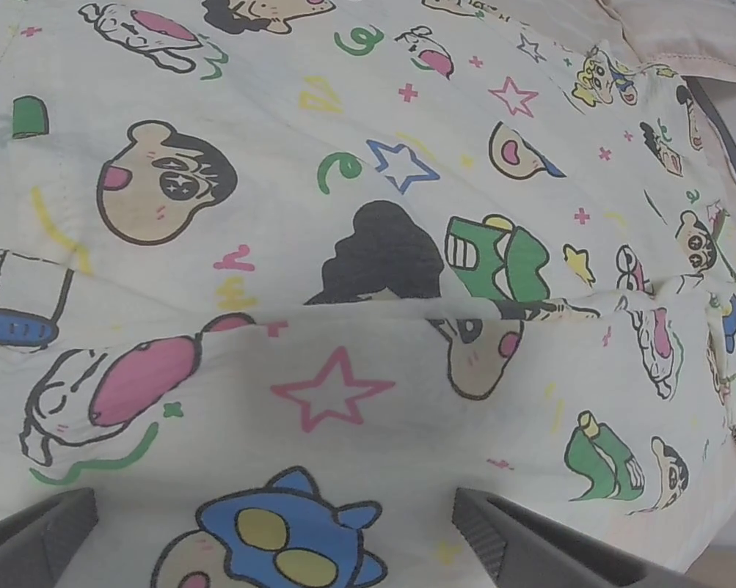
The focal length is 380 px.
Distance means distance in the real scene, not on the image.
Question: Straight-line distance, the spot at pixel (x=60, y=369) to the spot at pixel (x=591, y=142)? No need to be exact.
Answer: 12 inches

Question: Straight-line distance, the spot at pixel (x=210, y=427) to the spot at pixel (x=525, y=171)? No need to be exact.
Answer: 7 inches

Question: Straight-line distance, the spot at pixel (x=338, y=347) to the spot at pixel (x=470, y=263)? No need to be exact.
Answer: 3 inches

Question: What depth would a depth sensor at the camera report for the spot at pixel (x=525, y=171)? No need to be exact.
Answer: 7 inches

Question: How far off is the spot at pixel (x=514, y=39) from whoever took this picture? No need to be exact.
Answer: 10 inches

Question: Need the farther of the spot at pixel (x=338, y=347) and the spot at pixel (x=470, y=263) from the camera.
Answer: the spot at pixel (x=470, y=263)

